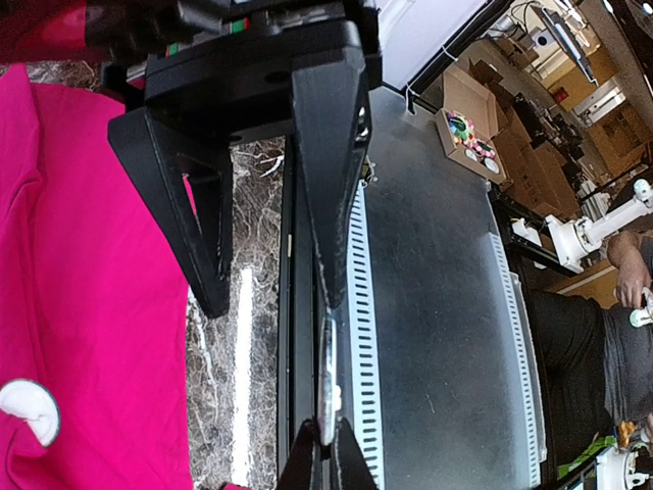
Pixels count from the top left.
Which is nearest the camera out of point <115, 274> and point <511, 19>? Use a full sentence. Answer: Between point <115, 274> and point <511, 19>, the one more in the foreground is point <115, 274>.
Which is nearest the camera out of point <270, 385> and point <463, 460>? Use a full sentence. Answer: Between point <270, 385> and point <463, 460>, the one more in the foreground is point <270, 385>.
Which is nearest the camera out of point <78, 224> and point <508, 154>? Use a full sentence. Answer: Between point <78, 224> and point <508, 154>, the one more in the foreground is point <78, 224>.
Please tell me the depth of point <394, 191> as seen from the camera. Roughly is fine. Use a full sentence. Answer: The depth of point <394, 191> is 0.55 metres.
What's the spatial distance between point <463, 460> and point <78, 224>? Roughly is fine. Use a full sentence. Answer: The distance from point <463, 460> to point <78, 224> is 0.55 metres.
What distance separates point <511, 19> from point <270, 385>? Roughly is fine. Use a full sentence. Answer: In the real scene, point <511, 19> and point <270, 385> are separated by 0.79 metres, point to point.
